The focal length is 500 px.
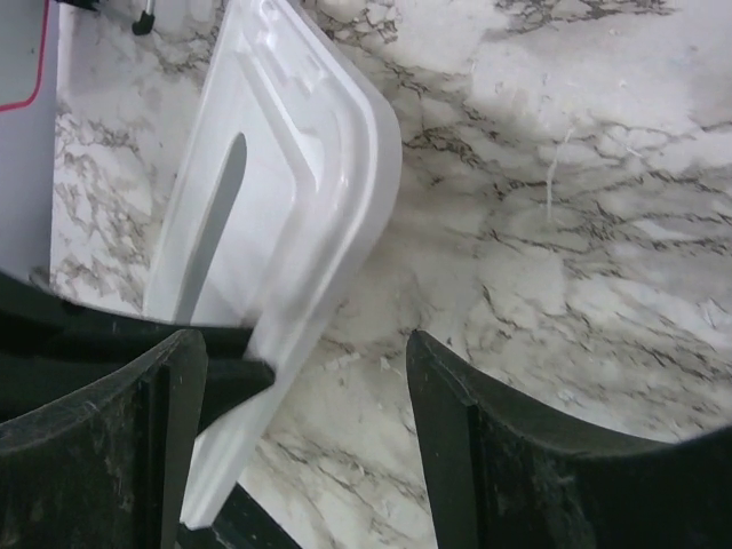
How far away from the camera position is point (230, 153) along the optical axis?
0.840ft

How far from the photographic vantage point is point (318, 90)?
0.17 metres

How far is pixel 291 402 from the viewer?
1.151ft

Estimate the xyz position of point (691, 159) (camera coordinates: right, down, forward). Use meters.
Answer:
(0.123, -0.044, 0.199)

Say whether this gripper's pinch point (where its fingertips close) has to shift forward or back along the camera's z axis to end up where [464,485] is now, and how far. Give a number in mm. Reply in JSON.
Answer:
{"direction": "back", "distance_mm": 58}

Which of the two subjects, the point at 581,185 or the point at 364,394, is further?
the point at 364,394

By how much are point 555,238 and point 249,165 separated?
14.5 centimetres

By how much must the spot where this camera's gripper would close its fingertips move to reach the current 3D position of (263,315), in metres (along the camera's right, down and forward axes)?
(-0.025, -0.002, 0.060)

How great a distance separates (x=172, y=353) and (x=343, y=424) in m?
0.23

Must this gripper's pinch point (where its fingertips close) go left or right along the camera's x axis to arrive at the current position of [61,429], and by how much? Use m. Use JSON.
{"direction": "left", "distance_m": 0.028}

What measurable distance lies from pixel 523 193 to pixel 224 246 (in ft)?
0.50

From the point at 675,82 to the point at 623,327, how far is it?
98mm

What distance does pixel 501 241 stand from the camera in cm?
24.6

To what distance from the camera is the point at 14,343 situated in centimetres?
16.7

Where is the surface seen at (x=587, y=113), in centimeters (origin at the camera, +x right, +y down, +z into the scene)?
(9.3, -6.8, 21.8)

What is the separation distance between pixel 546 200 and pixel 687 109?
6.1cm

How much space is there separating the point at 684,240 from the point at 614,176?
36 millimetres

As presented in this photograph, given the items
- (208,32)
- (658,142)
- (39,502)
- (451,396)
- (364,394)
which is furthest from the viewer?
(208,32)

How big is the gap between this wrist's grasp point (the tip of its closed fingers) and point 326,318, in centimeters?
4.6

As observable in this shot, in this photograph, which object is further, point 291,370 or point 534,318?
point 534,318

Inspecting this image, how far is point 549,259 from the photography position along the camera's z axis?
235 millimetres

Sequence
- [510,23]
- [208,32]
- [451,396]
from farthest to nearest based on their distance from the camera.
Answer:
[208,32] → [510,23] → [451,396]

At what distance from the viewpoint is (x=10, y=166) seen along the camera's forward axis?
0.55 meters

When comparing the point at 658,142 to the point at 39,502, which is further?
the point at 658,142

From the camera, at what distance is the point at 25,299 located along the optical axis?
0.557 ft

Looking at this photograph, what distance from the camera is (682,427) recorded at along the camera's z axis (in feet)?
0.70

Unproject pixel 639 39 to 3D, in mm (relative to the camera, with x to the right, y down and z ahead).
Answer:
(107, -92, 204)
